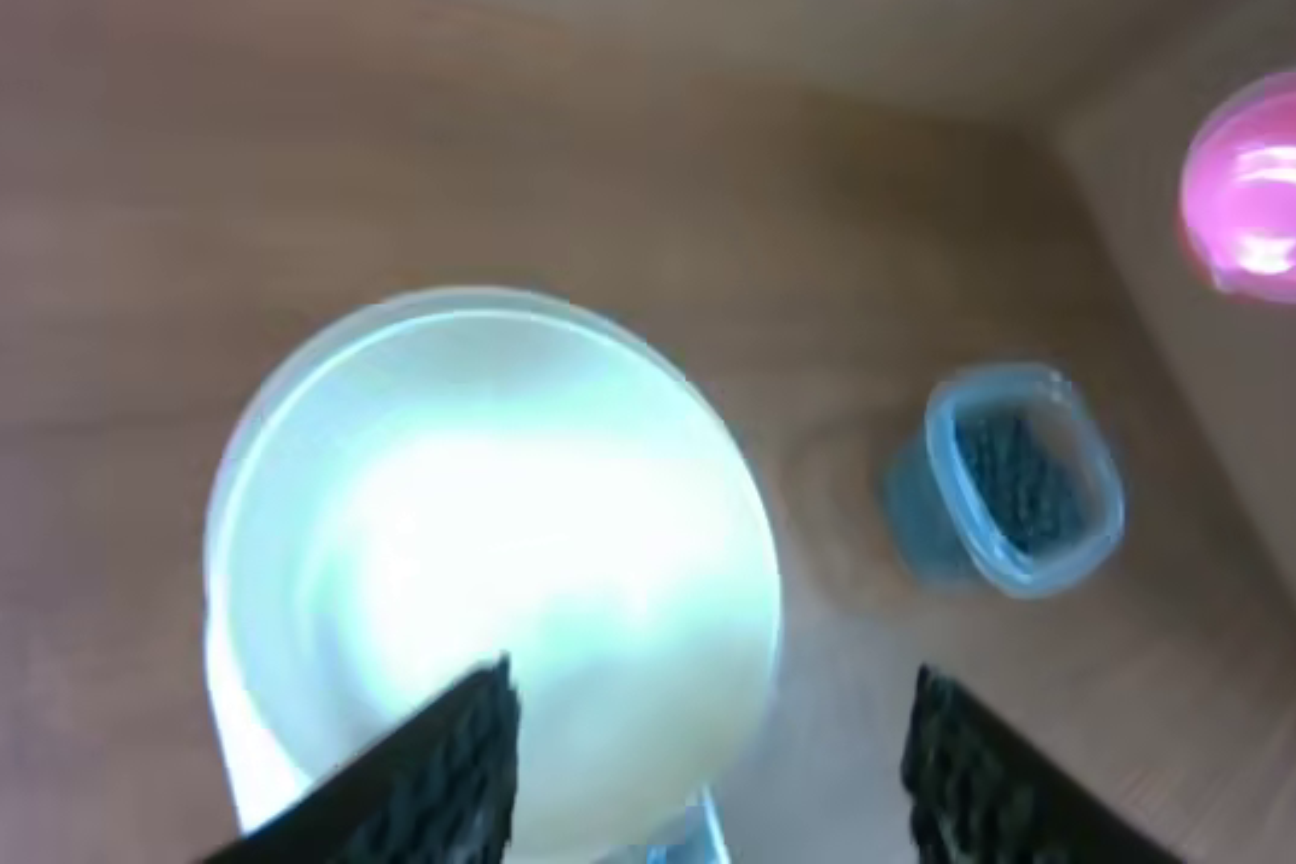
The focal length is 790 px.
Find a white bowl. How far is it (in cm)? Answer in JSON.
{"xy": [486, 500], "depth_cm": 28.9}
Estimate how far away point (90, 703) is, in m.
0.235
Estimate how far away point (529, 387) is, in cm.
27.7
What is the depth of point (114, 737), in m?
0.234
